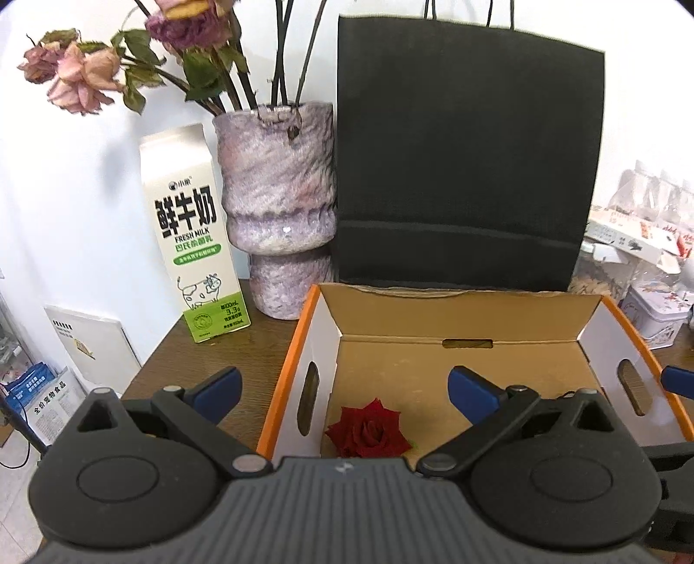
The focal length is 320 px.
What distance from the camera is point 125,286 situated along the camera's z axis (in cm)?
57.3

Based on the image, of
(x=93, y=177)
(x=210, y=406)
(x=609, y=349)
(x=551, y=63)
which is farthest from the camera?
(x=93, y=177)

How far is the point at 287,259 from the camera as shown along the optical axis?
0.34m

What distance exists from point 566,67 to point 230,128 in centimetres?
31.3

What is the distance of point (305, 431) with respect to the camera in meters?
0.22

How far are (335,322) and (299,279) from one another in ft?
0.21

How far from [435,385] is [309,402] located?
0.413ft

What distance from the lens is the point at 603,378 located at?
0.26m

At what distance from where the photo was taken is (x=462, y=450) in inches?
2.48

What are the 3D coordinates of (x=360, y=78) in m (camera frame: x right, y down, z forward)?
(0.013, -0.182, 0.238)

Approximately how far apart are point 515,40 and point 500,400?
28.4cm

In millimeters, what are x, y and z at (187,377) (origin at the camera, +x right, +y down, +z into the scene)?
(-168, 94, 307)

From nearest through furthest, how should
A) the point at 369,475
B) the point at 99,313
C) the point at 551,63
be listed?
the point at 369,475 < the point at 551,63 < the point at 99,313

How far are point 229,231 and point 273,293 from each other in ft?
0.29

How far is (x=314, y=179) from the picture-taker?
0.973 ft

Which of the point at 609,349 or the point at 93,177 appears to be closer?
the point at 609,349

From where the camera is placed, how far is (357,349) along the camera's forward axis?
33.6cm

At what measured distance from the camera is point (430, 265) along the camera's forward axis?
12.45 inches

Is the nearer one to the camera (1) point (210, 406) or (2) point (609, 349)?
(1) point (210, 406)

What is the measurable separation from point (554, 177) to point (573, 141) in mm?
41

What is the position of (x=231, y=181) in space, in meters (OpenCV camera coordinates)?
(-0.111, -0.105, 0.292)

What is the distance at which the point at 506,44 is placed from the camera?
0.19 metres

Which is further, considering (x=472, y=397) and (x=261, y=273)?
(x=261, y=273)
